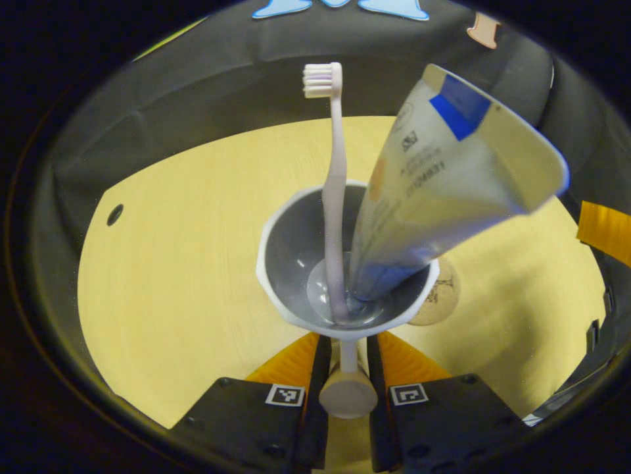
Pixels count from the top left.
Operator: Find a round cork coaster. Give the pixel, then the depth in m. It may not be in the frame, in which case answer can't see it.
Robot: (442, 301), 0.18 m
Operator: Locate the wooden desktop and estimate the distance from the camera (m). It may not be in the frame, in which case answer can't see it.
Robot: (185, 277), 0.21 m
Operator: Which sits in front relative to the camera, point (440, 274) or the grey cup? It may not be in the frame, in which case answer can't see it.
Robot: The grey cup.
